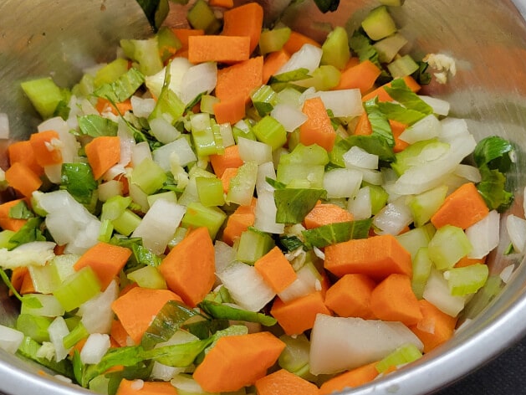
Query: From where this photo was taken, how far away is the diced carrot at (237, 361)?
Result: 254 mm.
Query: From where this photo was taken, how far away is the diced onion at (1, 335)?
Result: 269 mm.
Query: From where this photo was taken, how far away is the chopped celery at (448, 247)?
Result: 275 mm.
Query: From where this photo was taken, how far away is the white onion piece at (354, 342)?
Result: 260 mm.
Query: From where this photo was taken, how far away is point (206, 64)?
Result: 319 mm.
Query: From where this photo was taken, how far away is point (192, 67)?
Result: 320 mm.
